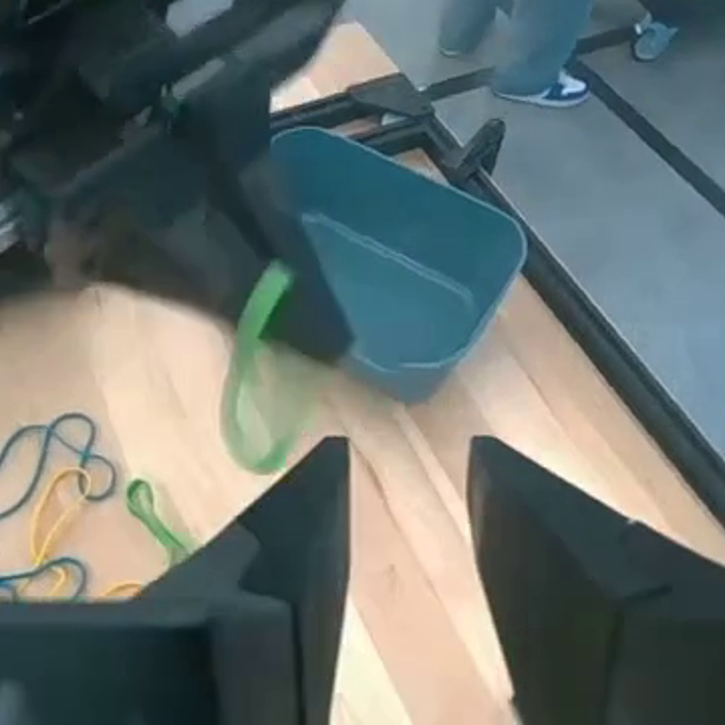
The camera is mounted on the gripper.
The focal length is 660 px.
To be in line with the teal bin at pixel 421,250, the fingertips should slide 6 cm right.
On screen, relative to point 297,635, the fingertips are higher.
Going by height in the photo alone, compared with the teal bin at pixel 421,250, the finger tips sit lower.
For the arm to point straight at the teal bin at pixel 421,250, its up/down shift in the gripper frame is 5 cm down.
